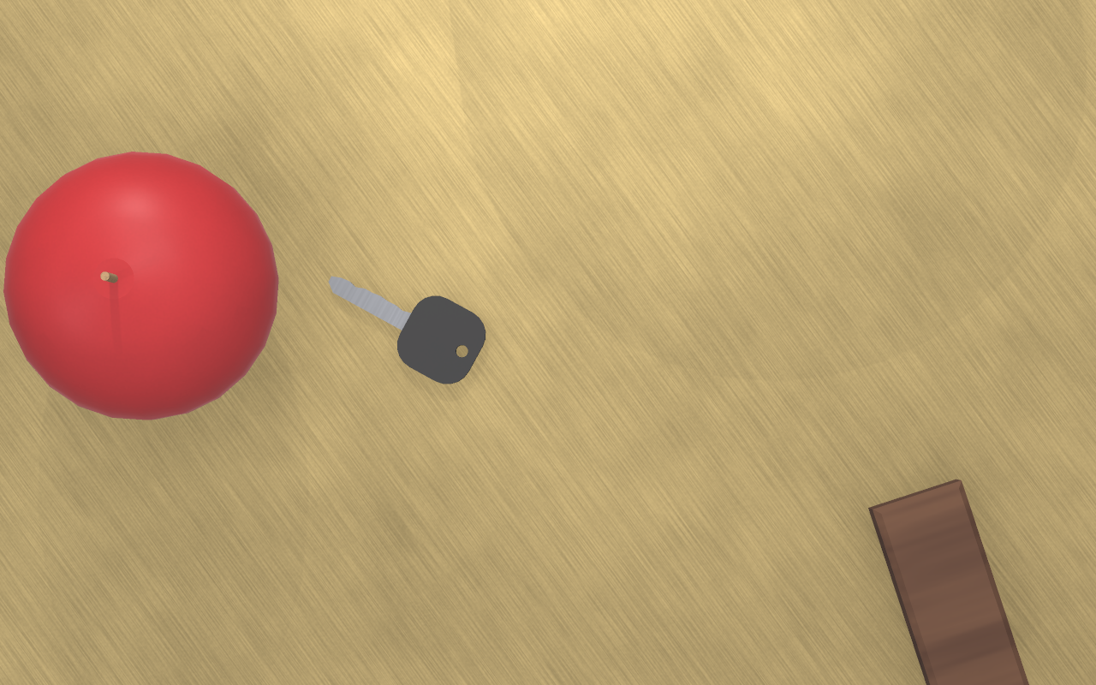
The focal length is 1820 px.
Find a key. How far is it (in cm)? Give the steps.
Location: (425, 331)
Edges: (329, 279), (475, 358)
Apparent span = √((475 − 329)² + (358 − 279)²) = 166 px
Physical span ≈ 5.4 cm
Depth = focal length × physical span / apparent span = 1820 × 5.4 / 166 = 59.2 cm
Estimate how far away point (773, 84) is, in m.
0.598
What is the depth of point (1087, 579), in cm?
59.3
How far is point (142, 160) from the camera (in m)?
0.542
